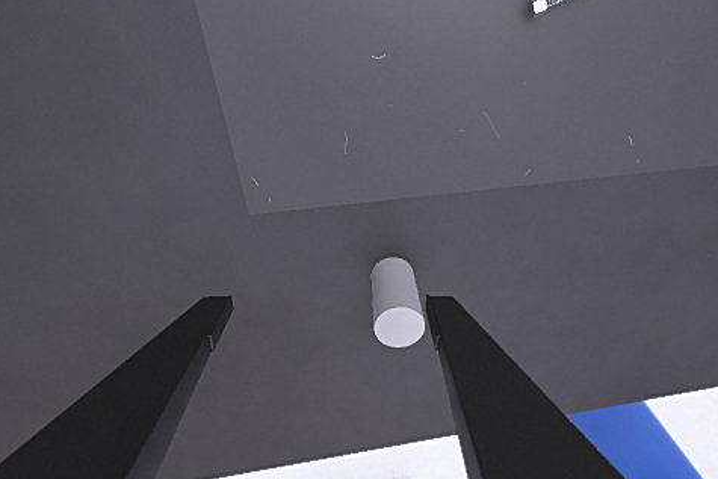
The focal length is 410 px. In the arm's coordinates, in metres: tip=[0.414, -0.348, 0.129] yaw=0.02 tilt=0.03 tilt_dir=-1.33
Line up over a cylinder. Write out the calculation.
Cylinder: at (396, 304)
Going straight down, the gripper lands at: (342, 171)
Gap right in the picture ≈ 0.031 m
Gap up in the picture ≈ -0.064 m
Picture right, in the arm's axes = (cos(yaw), sin(yaw)) = (cos(0.02), sin(0.02)) = (1.000, 0.020)
Picture up, in the arm's axes = (-sin(yaw), cos(yaw)) = (-0.020, 1.000)
Move = gap right × picture right + gap up × picture up = 0.031 × (1.000, 0.020) + (-0.064) × (-0.020, 1.000) = (0.032, -0.063) m
Target = tip + move = (0.414, -0.348) + (0.032, -0.063) = (0.446, -0.411) m
Distance to move = √(0.032² + (-0.063)²) = 0.071 m
Lined up before the move (within 0.02 m)? 0.071 ≥ 0.02, so no
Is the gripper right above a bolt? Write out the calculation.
Bolt: at (544, 2)
Going straight down, the gripper lands at: (342, 171)
Gap right in the picture ≈ 0.104 m
Gap up in the picture ≈ 0.093 m
Picture right, in the arm's axes = (cos(yaw), sin(yaw)) = (cos(0.02), sin(0.02)) = (1.000, 0.020)
Picture up, in the arm's axes = (-sin(yaw), cos(yaw)) = (-0.020, 1.000)
Move = gap right × picture right + gap up × picture up = 0.104 × (1.000, 0.020) + 0.093 × (-0.020, 1.000) = (0.102, 0.095) m
Target = tip + move = (0.414, -0.348) + (0.102, 0.095) = (0.516, -0.253) m
Distance to move = √(0.102² + 0.095²) = 0.139 m
Lined up (within 0.02 m)? 0.139 ≥ 0.02, so no
